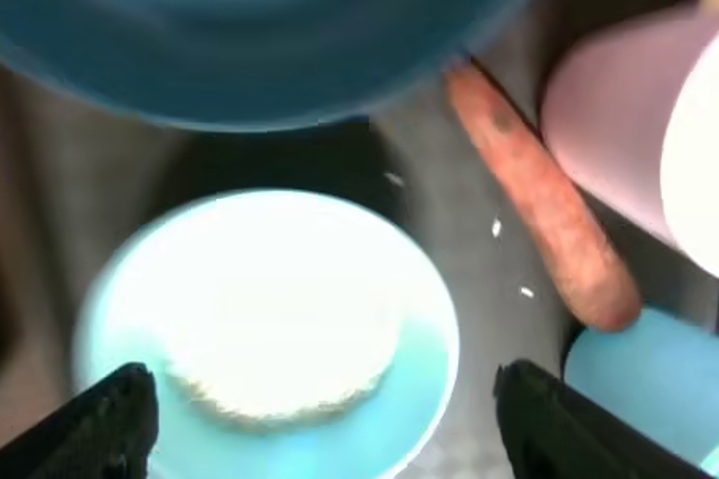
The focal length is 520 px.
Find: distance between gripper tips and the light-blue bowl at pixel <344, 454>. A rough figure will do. About 12 centimetres straight-line.
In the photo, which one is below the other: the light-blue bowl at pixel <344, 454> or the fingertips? The light-blue bowl at pixel <344, 454> appears below the fingertips in the photo.
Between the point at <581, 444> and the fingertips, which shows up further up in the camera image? In the camera image, the fingertips appear further up.
